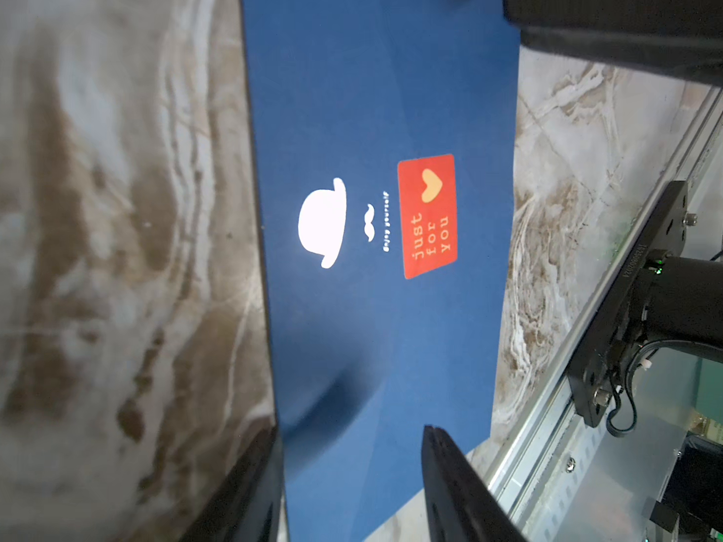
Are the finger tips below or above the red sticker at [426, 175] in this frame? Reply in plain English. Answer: In the frame, the finger tips are below the red sticker at [426, 175].
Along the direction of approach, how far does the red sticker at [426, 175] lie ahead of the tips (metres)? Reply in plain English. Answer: Looking down the gripper's axis, the fingertips are behind the red sticker at [426, 175] by 0.049 metres.
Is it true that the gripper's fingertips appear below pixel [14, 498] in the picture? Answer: No.
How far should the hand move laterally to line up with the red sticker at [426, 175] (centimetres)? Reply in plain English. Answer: Seen from the wrist camera, the red sticker at [426, 175] is offset from the fingertips by 2.4 centimetres to the right.
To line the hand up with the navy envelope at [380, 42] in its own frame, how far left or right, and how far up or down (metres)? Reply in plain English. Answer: Aligning the claw with the navy envelope at [380, 42] in the gripper's own frame takes 0.008 metres to the right and 0.097 metres up.
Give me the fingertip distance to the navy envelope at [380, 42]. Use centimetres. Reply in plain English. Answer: The gap from the gripper tips to the navy envelope at [380, 42] is around 10.7 centimetres.
